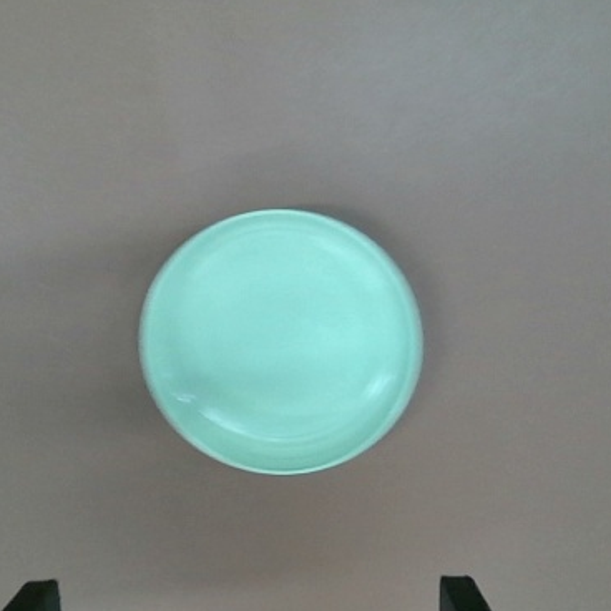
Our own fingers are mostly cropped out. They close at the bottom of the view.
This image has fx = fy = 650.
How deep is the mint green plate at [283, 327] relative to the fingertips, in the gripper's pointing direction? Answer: 0.323 metres.
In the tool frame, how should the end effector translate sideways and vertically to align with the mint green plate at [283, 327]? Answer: Right 0.007 metres, up 0.044 metres.
